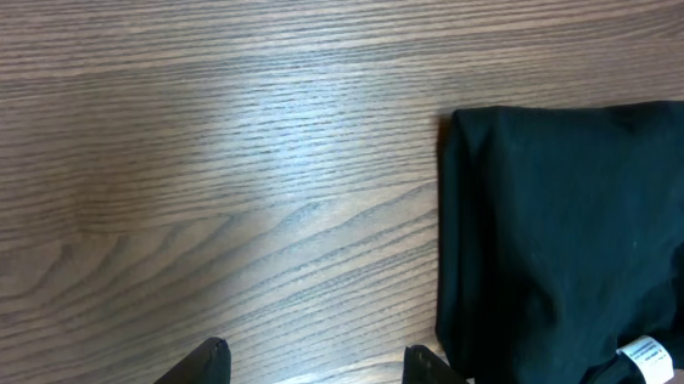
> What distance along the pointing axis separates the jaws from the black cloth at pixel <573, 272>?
Roughly 142mm
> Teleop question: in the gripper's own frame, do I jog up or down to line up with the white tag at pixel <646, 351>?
Down
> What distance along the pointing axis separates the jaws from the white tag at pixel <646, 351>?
Roughly 131mm
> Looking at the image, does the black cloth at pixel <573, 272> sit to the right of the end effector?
Yep
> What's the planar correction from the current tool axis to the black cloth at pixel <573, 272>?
Right 165mm, then down 70mm
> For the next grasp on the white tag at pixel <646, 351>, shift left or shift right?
Right
